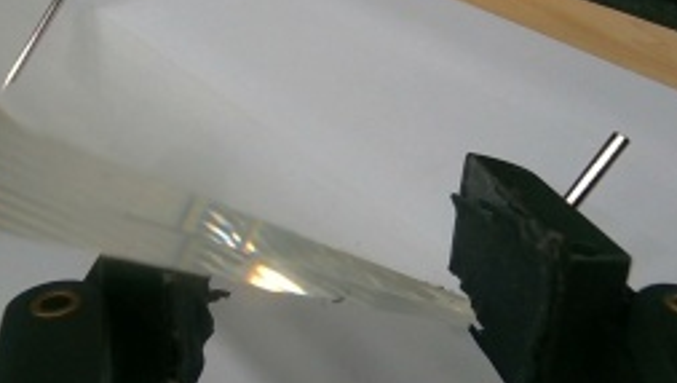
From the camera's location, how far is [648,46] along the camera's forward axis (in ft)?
1.197

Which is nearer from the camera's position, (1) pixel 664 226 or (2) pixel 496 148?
(1) pixel 664 226

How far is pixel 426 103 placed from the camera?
0.949 ft

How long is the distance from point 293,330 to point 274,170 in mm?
79

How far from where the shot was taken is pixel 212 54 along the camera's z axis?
315mm

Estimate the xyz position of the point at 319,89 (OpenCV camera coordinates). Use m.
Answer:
(-0.010, -0.052, 0.295)

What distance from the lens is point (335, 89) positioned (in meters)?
0.296

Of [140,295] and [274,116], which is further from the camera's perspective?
[274,116]

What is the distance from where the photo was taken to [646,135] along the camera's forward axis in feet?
0.910

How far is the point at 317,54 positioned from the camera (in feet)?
1.041

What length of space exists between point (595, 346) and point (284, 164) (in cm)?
19.0

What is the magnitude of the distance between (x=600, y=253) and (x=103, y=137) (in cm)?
24.1

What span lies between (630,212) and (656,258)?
0.022m

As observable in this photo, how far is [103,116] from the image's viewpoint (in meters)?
0.277

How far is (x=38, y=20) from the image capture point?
33.9 cm

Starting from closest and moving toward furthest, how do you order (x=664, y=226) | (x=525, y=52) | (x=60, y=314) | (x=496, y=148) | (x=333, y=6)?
(x=60, y=314) < (x=664, y=226) < (x=496, y=148) < (x=525, y=52) < (x=333, y=6)

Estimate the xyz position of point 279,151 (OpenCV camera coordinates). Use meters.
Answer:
(-0.027, -0.018, 0.263)
